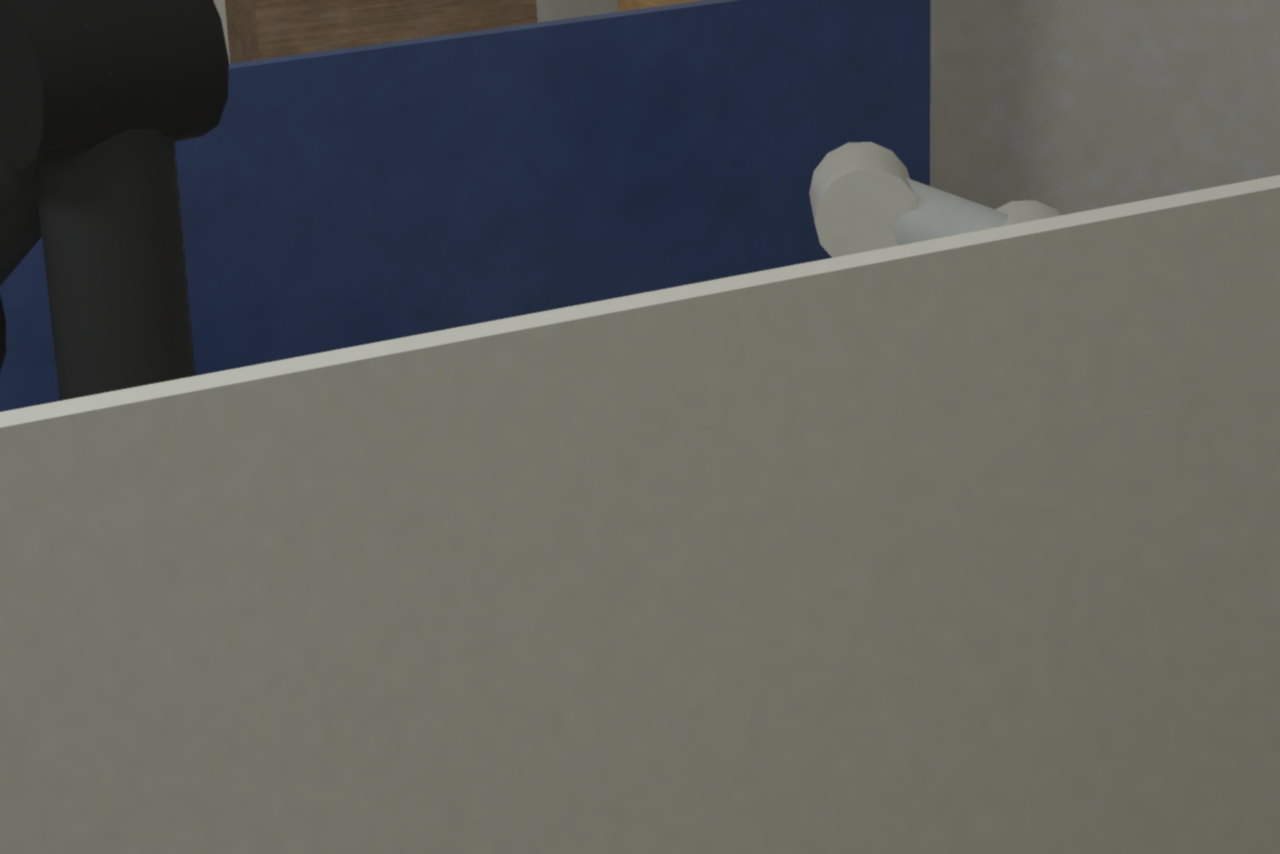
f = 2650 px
Question: How far back from the lens is the spot at [1261, 777]?
[1] 0.9 m
[2] 1.5 m
[3] 2.8 m
[4] 5.0 m
Answer: 2

Question: How far back from the lens is the spot at [230, 30]?
[1] 4.5 m
[2] 1.0 m
[3] 9.8 m
[4] 2.1 m
Answer: 1

Question: How far back from the lens is the spot at [1020, 213]?
[1] 1.1 m
[2] 2.1 m
Answer: 2

Question: How far back from the lens is the spot at [857, 162]?
[1] 1.4 m
[2] 2.1 m
Answer: 2

Question: How far back from the lens is the spot at [627, 376]?
[1] 1.3 m
[2] 2.1 m
Answer: 1

